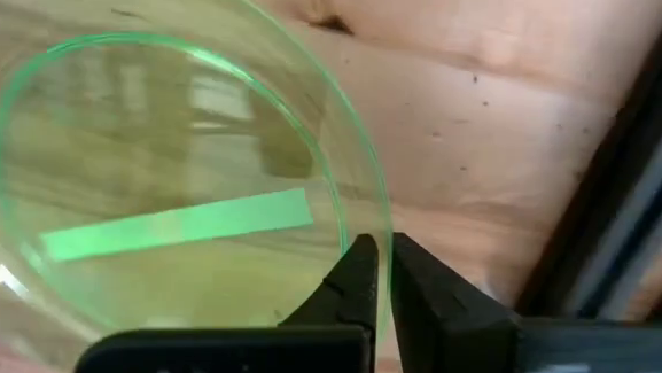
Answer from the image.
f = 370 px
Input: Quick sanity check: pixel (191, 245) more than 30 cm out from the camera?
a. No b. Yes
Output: a. No
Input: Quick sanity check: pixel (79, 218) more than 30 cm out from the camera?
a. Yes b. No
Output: b. No
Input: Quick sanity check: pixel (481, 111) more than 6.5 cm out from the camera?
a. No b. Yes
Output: b. Yes
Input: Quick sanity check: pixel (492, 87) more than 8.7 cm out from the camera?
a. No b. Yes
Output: b. Yes
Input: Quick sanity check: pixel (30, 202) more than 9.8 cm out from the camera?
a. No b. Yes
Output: b. Yes
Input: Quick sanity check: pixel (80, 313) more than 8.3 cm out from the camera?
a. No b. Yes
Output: b. Yes
